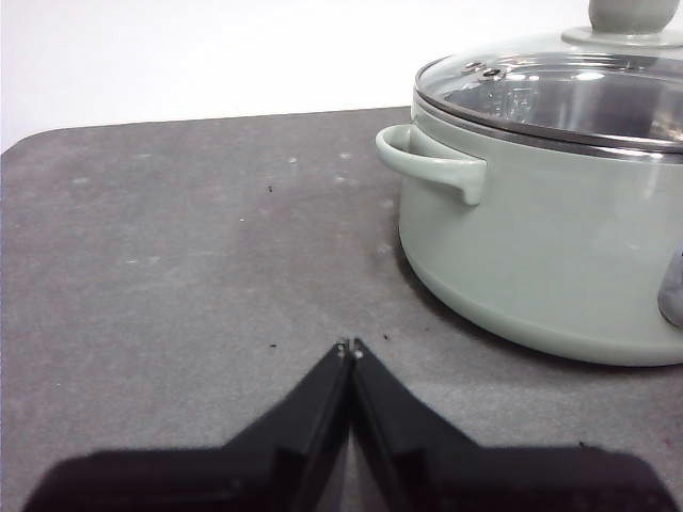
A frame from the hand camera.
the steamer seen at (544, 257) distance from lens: 244 mm
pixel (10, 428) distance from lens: 261 mm
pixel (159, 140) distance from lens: 670 mm
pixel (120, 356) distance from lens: 306 mm
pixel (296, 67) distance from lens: 746 mm
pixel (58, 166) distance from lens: 592 mm
